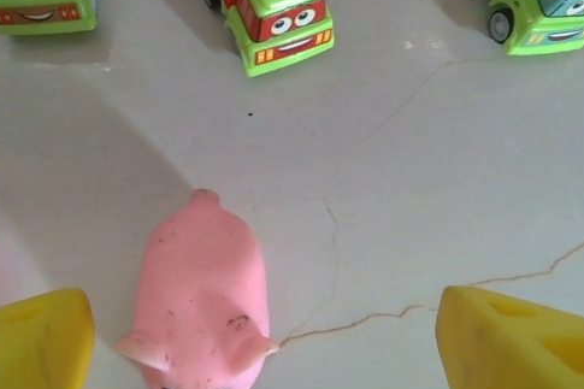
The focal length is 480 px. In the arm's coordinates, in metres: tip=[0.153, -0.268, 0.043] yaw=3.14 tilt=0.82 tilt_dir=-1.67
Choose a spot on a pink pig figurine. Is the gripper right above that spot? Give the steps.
Pink pig figurine: pixel (196, 311)
Spot straight below the gripper: (259, 312)
Gap right in the image ≈ -0.013 m
Gap up in the image ≈ 0.000 m
Image right, in the arm's axes = (cos(yaw), sin(yaw)) = (cos(3.14), sin(3.14)) = (-1.000, 0.002)
Image up, in the arm's axes = (-sin(yaw), cos(yaw)) = (-0.002, -1.000)
Move = gap right × image right + gap up × image up = -0.013 × (-1.000, 0.002) + 0.000 × (-0.002, -1.000) = (0.013, 0.000) m
New position = tip + move = (0.153, -0.268) + (0.013, 0.000) = (0.166, -0.268) m
Length of the move = √(0.013² + 0.000²) = 0.013 m
Lined up (within 0.02 m)? 0.013 < 0.02, so yes
